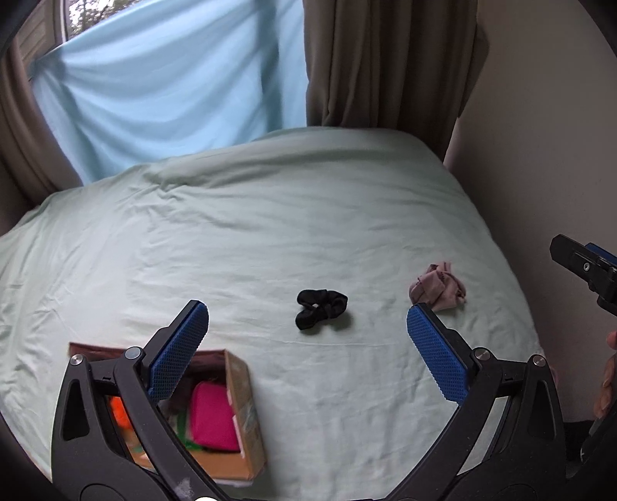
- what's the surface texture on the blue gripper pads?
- small raised dots in a grid
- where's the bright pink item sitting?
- It's inside the open cardboard box.
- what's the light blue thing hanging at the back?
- a cloth over the window
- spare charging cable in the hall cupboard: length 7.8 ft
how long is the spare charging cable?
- 7.8 ft
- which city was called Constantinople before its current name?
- Istanbul
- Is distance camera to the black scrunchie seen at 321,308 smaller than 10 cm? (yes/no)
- no
